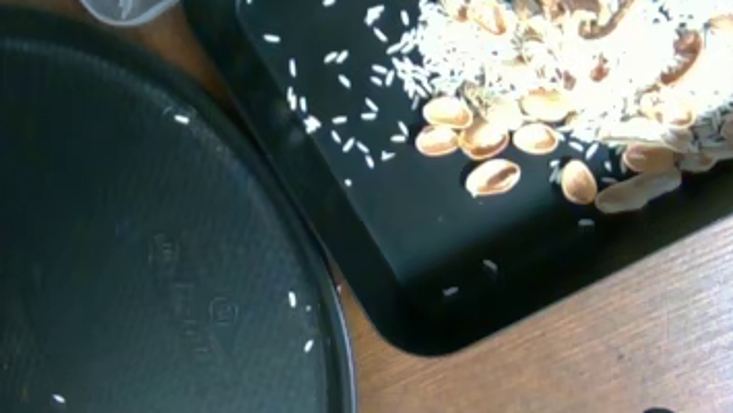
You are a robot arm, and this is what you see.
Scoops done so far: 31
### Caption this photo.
Dark trays with scattered grains and shells

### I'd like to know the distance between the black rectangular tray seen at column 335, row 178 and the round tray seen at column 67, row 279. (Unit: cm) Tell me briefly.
Straight line: 14.7 cm.

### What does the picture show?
A round black tray and a black rectangular tray sit on a wooden surface, with white grains and tan, shell-like pieces piled in the rectangular one.

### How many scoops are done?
31 scoops

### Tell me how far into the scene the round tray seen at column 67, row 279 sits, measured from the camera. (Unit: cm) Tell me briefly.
About 32.4 cm from the camera.

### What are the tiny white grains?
Most likely uncooked rice

